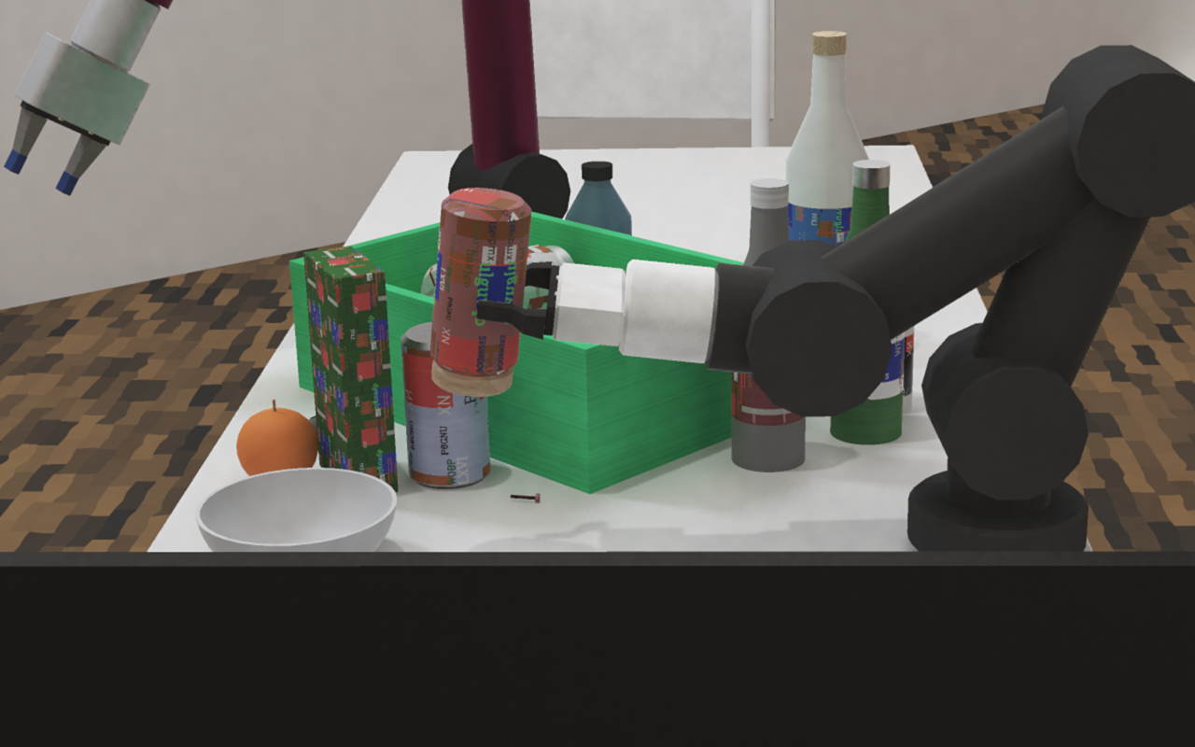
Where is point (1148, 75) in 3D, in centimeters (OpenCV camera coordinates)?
(35.9, -19.4, 130.0)

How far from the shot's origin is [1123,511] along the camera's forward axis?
9.917 ft

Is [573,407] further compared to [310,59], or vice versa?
[310,59]

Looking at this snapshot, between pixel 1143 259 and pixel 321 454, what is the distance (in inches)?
119.74

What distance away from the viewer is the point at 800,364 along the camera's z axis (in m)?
1.359

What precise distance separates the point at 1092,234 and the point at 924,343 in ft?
1.820

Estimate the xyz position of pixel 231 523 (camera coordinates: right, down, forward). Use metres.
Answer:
(-0.270, 0.110, 1.470)

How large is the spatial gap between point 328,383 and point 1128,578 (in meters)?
0.688

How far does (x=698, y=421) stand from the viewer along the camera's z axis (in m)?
1.644

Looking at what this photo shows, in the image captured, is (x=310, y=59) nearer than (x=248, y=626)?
No

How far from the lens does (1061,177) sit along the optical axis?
1339 mm

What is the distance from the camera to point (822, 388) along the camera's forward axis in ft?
4.477

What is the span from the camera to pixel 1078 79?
1364mm

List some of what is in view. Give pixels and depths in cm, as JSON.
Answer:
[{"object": "box", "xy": [351, 362], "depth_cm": 153.3}, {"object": "can", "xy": [441, 422], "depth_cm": 156.3}]

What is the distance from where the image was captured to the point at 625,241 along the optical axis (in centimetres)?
183.1

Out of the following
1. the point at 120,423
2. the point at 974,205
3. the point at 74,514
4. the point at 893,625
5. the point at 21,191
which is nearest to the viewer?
the point at 893,625

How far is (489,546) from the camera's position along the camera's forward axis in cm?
147.8

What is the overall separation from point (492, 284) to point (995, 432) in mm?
362
